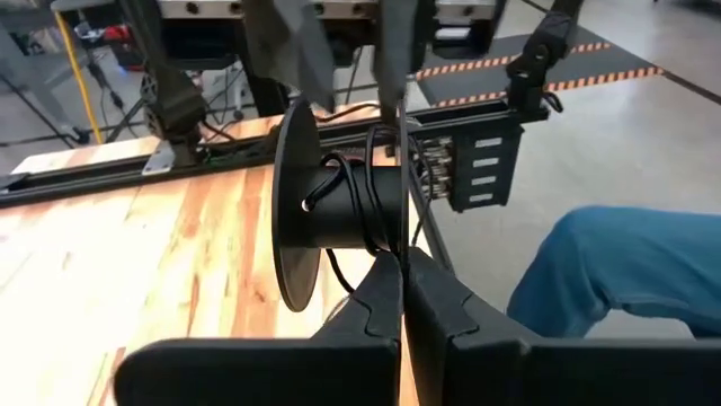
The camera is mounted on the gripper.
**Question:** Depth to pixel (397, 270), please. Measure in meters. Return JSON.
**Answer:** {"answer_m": 0.090}

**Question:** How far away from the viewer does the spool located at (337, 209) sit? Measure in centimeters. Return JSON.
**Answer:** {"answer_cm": 12.8}

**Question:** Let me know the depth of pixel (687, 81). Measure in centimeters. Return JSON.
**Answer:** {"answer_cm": 212.0}

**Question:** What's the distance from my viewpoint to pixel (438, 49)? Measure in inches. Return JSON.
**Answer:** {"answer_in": 8.4}

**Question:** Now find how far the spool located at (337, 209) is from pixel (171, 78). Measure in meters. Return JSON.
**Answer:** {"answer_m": 0.537}

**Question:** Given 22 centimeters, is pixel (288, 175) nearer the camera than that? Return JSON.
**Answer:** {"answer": true}

